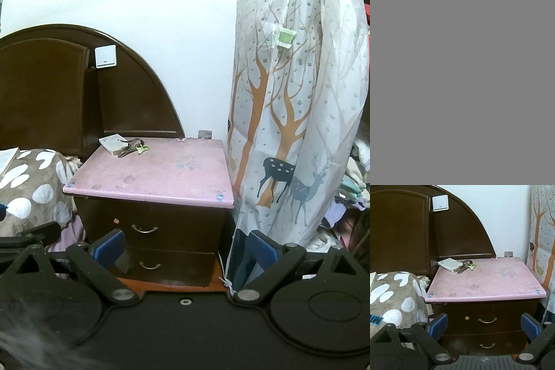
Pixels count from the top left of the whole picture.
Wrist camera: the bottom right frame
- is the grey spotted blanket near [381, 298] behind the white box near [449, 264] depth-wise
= no
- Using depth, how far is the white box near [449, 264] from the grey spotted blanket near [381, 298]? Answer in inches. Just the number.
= 15.4
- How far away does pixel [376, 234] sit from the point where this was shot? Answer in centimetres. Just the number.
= 64.2
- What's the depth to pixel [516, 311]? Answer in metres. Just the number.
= 0.540
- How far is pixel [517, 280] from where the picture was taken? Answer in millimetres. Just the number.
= 584
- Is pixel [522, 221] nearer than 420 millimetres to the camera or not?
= no
